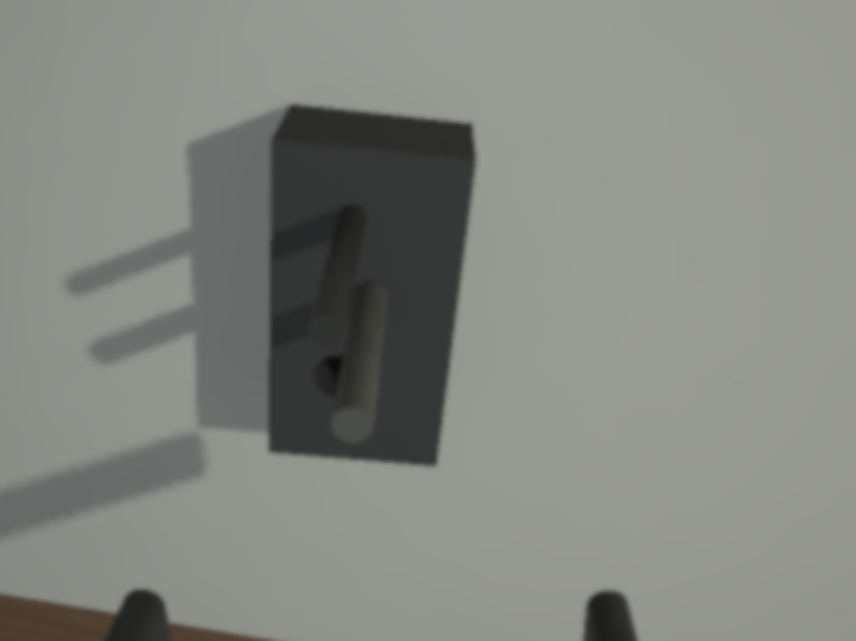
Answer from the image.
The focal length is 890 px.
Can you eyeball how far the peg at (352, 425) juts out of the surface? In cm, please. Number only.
4.1
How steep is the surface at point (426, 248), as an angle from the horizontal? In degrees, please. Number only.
0
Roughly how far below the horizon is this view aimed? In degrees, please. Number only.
62
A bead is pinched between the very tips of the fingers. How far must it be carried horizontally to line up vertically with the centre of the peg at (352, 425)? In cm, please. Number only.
1.8
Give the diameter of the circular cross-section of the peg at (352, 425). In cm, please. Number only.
0.6
